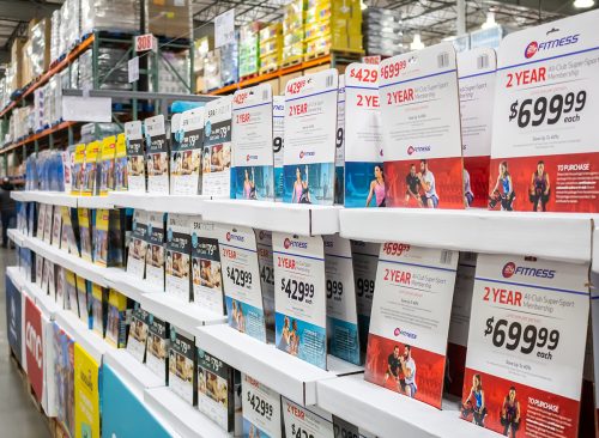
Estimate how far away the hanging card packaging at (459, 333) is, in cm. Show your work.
Edges: (467, 252), (452, 395)
Real size: about 32.2 cm
Size in pixels = sqrt((467 - 452)^2 + (395 - 252)^2) = 144 px
Focal length: about 640 px
Distance from the camera = focal length * real size / size in pixels = 640 * 32.2 / 144 = 143.1 cm
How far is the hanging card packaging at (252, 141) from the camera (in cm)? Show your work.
Edges: (252, 87), (251, 199)
Real size: about 35.8 cm
Size in pixels = sqrt((252 - 251)^2 + (199 - 87)^2) = 112 px
Distance from the camera = focal length * real size / size in pixels = 640 * 35.8 / 112 = 204.6 cm
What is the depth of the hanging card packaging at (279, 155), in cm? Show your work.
Edges: (278, 95), (278, 201)
Real size: about 33.9 cm
Size in pixels = 201 - 95 = 106 px
Distance from the camera = focal length * real size / size in pixels = 640 * 33.9 / 106 = 204.7 cm
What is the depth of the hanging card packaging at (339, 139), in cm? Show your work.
Edges: (341, 74), (338, 204)
Real size: about 35.3 cm
Size in pixels = sqrt((341 - 338)^2 + (204 - 74)^2) = 130 px
Distance from the camera = focal length * real size / size in pixels = 640 * 35.3 / 130 = 173.8 cm
